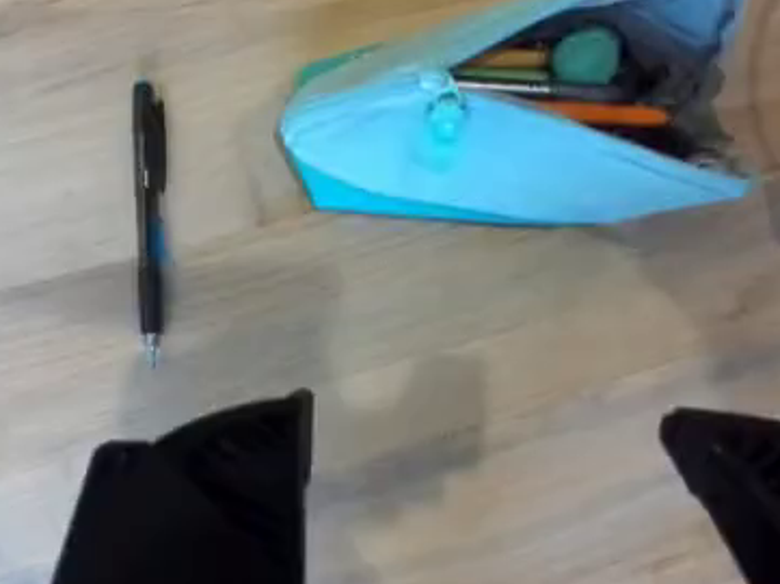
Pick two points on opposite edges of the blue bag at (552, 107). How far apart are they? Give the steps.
Physical span ≈ 23.0 cm
Edges: (293, 159), (719, 75)
Apparent span = sqrt((719 - 293)^2 + (159 - 75)^2) = 434 px
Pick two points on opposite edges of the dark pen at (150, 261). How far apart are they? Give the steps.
Physical span ≈ 14.0 cm
Edges: (150, 85), (150, 360)
Apparent span = 360 - 85 = 275 px
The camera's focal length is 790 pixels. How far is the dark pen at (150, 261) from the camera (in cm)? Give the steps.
Depth = focal length * physical span / apparent span = 790 * 14.0 / 275 = 40.2 cm
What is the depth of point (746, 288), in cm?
47.5
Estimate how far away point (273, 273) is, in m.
0.421
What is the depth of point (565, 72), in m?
0.421
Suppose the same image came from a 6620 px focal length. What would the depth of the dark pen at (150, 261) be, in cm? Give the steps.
Depth = focal length * physical span / apparent span = 6620 * 14.0 / 275 = 337.0 cm
